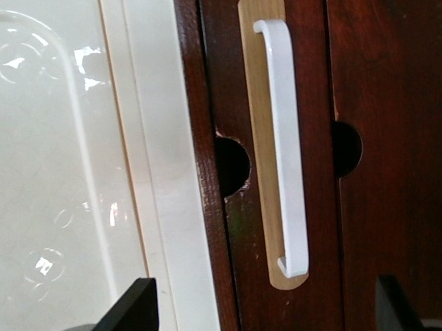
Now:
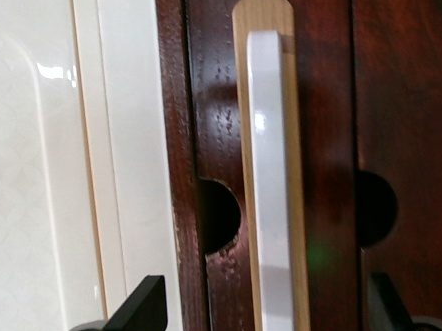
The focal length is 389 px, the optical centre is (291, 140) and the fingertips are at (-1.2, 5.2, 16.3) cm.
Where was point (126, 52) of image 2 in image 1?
[150, 37]
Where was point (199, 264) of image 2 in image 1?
[220, 205]
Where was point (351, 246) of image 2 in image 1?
[331, 177]
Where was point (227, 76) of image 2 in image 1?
[235, 54]
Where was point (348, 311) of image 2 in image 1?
[331, 225]
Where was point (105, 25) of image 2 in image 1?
[130, 14]
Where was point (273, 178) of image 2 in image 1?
[288, 132]
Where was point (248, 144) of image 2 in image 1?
[258, 107]
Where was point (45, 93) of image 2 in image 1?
[77, 73]
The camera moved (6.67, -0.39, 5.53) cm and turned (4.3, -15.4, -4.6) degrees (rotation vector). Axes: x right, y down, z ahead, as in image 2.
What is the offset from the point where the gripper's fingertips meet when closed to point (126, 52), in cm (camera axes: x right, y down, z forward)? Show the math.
In image 1: (150, 37)
Lens distortion: small
Corrected for the turn = (150, 37) rotated by (-4.3, 15.4, 4.6) degrees = (268, 66)
Parallax in x = 268 - 126 = 142 px
Pixels from centre = 268 - 291 = -23 px
Depth = (focal length · move right - pixels from centre · move ahead) / parallax = (389 · 6.67 - (-23) · 5.53) / 142 = (2594.63 - (-127.19)) / 142 = 2721.82 / 142 = 19.2 cm
Right of the camera = (x - centre x) · depth / focal length = (126 - 291) · 19.2 / 389 = -8.1 cm
Down from the camera = (y - centre y) · depth / focal length = (52 - 140) · 19.2 / 389 = -4.3 cm
Offset = (right, down, depth) - fingertips = (-8.1, -4.3, 19.2) - (-1.2, 5.2, 16.3) = (-6.9, -9.5, 2.9) cm
Would closing now pinch that exact spot? no
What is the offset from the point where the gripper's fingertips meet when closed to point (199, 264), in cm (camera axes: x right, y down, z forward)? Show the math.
In image 1: (220, 205)
Lens distortion: small
Corrected for the turn = (220, 205) rotated by (-4.3, 15.4, 4.6) degrees = (319, 233)
Parallax in x = 319 - 199 = 120 px
Pixels from centre = 319 - 291 = 28 px
Depth = (focal length · move right - pixels from centre · move ahead) / parallax = (389 · 6.67 - 28 · 5.53) / 120 = (2594.63 - 154.84) / 120 = 2439.79 / 120 = 20.3 cm
Right of the camera = (x - centre x) · depth / focal length = (199 - 291) · 20.3 / 389 = -4.8 cm
Down from the camera = (y - centre y) · depth / focal length = (264 - 140) · 20.3 / 389 = 6.5 cm
Offset = (right, down, depth) - fingertips = (-4.8, 6.5, 20.3) - (-1.2, 5.2, 16.3) = (-3.6, 1.3, 4.0) cm
Would closing now pinch that exact spot? no
